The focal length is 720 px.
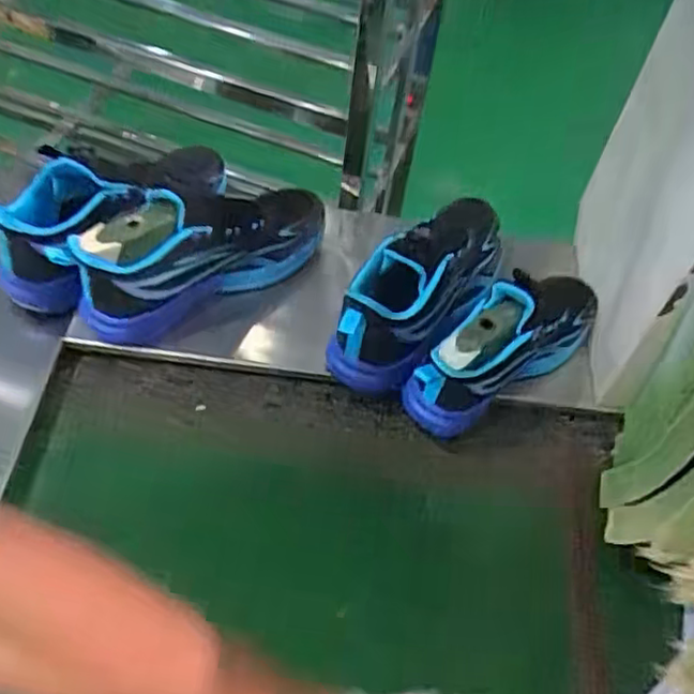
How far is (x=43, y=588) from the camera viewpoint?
1.046ft

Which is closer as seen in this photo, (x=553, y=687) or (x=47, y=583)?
(x=47, y=583)

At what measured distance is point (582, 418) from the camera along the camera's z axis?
738mm

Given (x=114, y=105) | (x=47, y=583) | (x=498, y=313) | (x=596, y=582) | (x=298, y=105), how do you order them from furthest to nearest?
1. (x=114, y=105)
2. (x=298, y=105)
3. (x=596, y=582)
4. (x=498, y=313)
5. (x=47, y=583)

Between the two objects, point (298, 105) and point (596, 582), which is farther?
point (298, 105)

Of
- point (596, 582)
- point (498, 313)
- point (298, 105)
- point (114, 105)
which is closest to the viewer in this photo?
point (498, 313)

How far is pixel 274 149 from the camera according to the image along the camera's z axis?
43.73 inches

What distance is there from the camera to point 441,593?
0.745m

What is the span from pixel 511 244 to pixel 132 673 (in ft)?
2.131

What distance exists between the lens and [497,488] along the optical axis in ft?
2.472

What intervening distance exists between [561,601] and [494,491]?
0.410 feet

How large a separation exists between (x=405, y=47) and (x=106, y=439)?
0.646 metres

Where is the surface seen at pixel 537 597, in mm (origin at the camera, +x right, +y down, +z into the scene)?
(192, 252, 731)

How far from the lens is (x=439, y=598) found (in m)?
0.746

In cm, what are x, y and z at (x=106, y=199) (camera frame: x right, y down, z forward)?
(-23.5, -14.4, 70.6)

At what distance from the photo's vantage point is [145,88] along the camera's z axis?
1104mm

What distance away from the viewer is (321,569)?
2.466 ft

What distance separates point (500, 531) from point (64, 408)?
1.506ft

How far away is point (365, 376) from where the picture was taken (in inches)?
27.27

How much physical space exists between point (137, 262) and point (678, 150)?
1.732ft

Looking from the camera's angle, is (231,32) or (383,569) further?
(231,32)

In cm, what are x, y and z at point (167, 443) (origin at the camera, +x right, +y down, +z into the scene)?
(-18.1, 9.8, 73.0)

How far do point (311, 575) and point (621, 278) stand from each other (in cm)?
46.8
